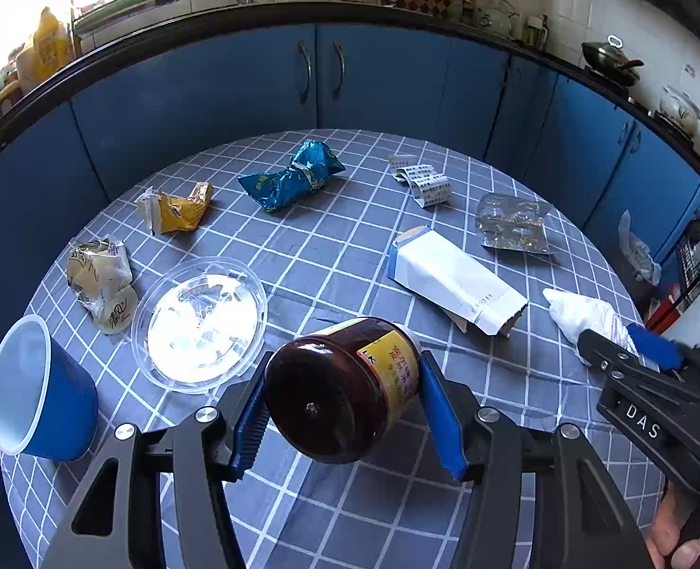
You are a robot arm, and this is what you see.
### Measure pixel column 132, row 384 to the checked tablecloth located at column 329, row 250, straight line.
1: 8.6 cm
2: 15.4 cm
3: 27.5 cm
2

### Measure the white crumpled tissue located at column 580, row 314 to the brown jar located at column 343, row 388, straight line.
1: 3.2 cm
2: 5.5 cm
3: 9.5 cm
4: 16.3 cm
4

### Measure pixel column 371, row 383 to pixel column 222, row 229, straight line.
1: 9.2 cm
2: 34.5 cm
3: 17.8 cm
3

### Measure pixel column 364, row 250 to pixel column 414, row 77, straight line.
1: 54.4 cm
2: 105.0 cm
1

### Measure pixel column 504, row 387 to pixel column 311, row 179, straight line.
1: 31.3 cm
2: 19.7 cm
2

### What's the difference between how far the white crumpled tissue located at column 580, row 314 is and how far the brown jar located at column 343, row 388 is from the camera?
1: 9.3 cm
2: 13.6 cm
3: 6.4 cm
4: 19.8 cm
3

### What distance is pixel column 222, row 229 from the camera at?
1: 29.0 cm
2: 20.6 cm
2

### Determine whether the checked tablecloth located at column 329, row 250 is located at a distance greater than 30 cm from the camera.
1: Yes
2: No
2

